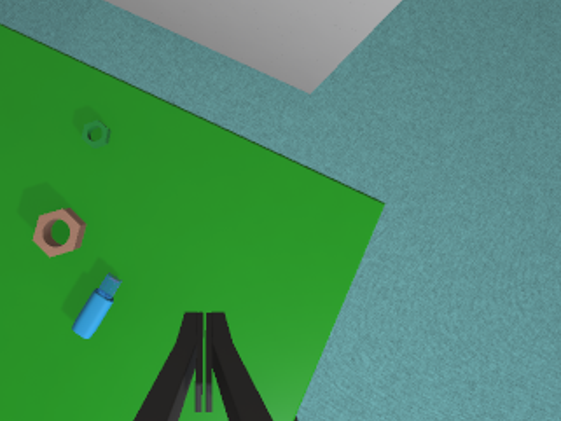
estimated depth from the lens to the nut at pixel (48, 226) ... 29.7 cm.
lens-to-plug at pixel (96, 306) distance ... 30.3 cm.
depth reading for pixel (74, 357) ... 31.5 cm.
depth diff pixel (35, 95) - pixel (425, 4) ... -98.8 cm.
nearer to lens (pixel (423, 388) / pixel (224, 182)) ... Pixel (224, 182).
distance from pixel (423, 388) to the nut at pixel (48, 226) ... 124.4 cm.
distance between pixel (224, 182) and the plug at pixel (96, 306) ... 13.4 cm.
